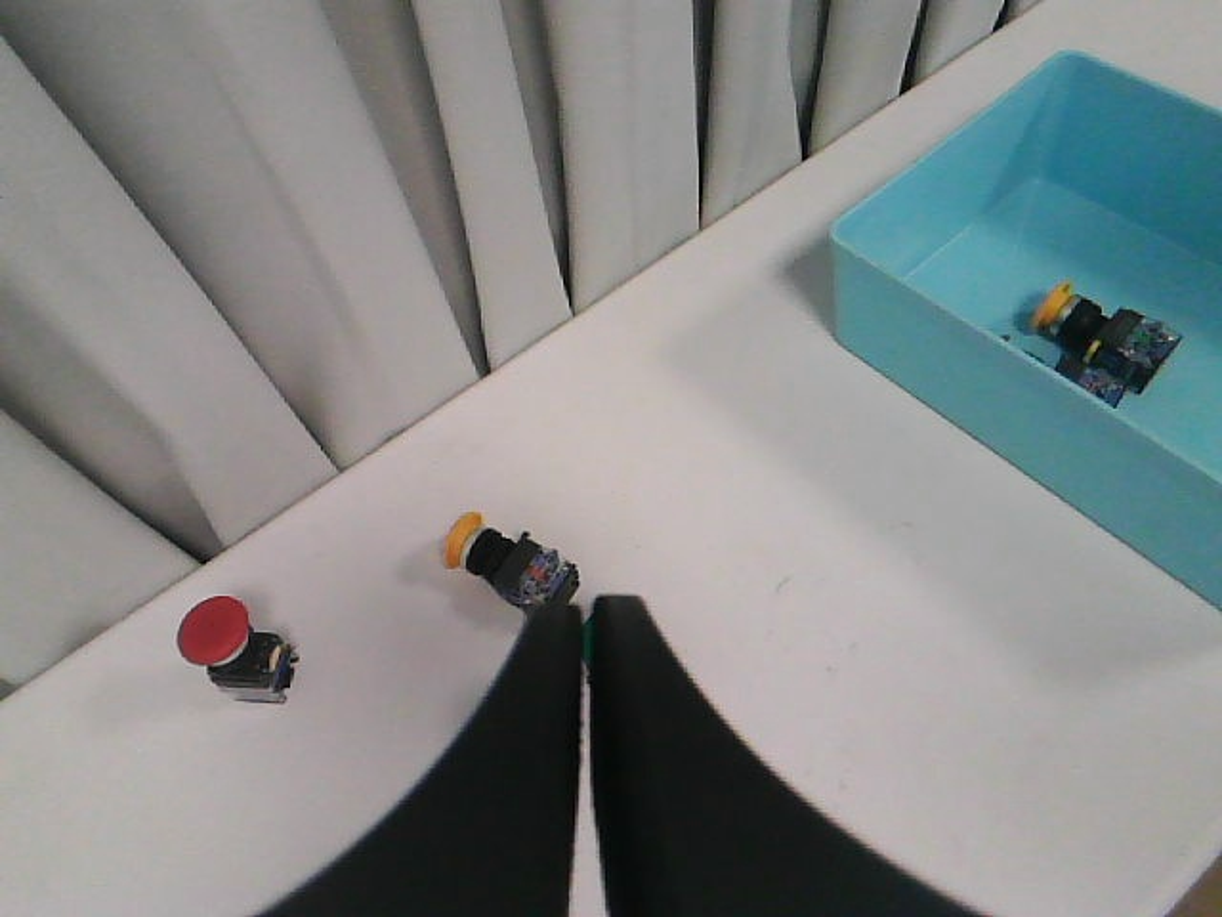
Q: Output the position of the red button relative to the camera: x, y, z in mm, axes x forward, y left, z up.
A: (495, 208, -113)
